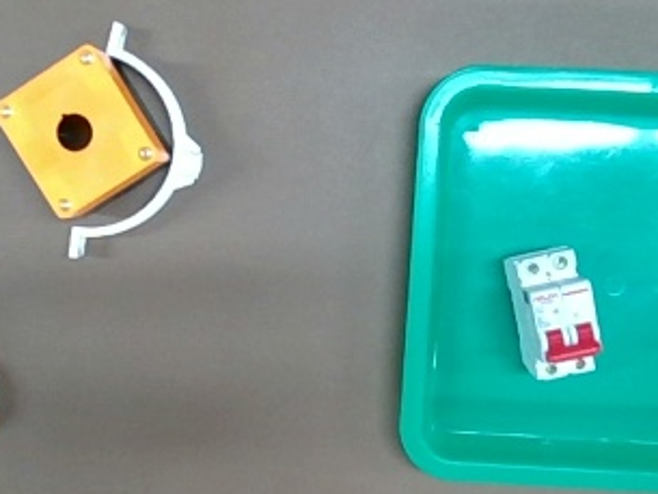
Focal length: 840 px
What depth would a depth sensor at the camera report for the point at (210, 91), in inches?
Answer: 21.6in
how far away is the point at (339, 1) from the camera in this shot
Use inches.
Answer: 21.4in
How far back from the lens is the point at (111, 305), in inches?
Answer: 22.0in
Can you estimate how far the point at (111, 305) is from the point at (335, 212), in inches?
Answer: 6.5in
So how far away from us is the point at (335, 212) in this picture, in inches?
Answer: 21.8in
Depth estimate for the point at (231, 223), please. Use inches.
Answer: 21.8in
